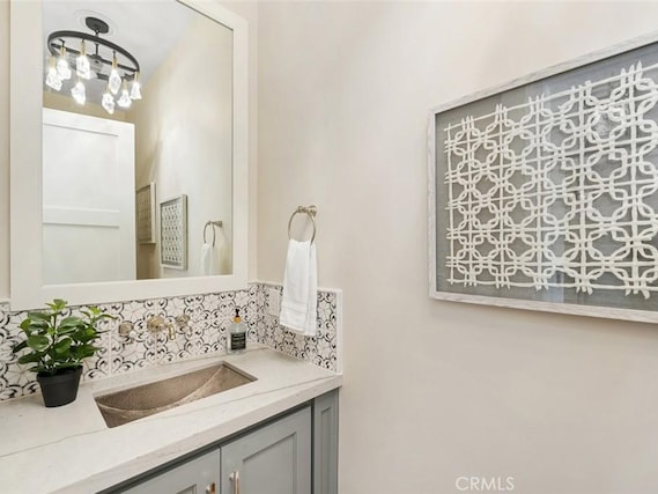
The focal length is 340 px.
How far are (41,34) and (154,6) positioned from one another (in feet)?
1.50

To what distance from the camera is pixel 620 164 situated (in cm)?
69

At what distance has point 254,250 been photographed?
1.67m

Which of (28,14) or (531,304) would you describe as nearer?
(531,304)

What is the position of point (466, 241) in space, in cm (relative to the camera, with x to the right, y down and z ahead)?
(37, -2, 92)

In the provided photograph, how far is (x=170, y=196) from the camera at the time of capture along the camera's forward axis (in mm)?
1385

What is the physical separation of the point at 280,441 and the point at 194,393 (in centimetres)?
41

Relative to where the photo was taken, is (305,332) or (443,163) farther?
(305,332)

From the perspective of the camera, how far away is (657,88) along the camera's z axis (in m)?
0.65

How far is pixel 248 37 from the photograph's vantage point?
1.62m

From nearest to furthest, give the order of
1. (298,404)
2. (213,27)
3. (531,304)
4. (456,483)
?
(531,304), (456,483), (298,404), (213,27)

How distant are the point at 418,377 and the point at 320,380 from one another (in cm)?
36

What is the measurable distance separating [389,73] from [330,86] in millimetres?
278

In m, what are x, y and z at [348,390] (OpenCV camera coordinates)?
(0.07, 0.54, 1.26)

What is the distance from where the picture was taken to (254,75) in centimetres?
165

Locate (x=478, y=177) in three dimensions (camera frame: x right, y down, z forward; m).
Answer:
(0.40, -0.18, 0.90)

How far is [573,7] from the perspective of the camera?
0.75 meters

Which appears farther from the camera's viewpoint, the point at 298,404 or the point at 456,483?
the point at 298,404

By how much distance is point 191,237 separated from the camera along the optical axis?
1446 mm

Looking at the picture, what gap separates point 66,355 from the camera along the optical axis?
39.8 inches

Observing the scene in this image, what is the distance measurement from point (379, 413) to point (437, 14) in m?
1.27

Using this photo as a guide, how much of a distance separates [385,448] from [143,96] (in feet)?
5.22

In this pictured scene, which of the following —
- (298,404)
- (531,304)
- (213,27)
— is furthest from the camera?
(213,27)
